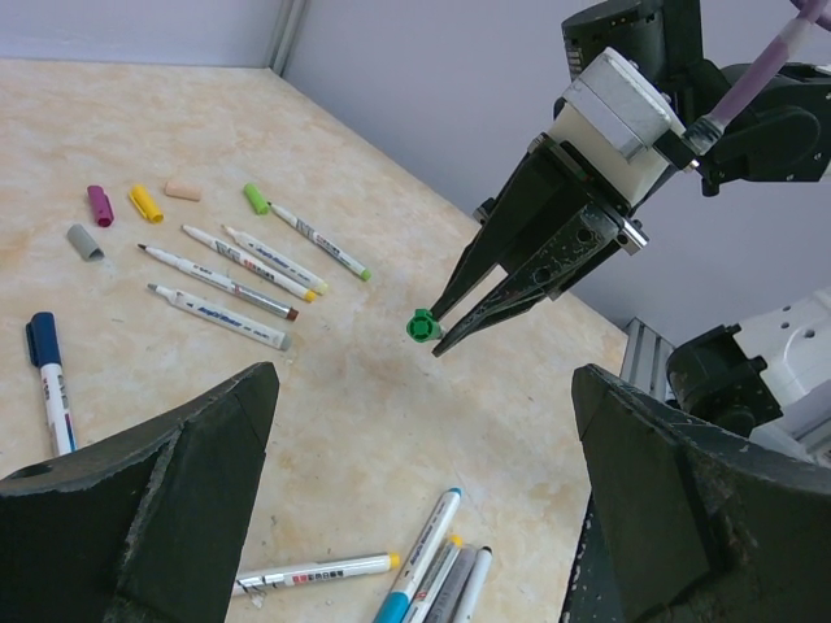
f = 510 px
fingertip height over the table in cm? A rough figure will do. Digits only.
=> 20
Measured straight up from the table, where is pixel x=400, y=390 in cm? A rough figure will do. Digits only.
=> 0
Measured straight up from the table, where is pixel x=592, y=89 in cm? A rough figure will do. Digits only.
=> 27
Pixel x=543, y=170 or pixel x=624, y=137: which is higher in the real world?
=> pixel x=624, y=137
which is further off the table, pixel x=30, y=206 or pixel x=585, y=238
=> pixel x=585, y=238
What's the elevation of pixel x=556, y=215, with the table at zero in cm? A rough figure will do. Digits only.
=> 21
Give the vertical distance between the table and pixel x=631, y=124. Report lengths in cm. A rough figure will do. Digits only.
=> 27
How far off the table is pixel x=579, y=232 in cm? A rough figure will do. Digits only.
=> 21
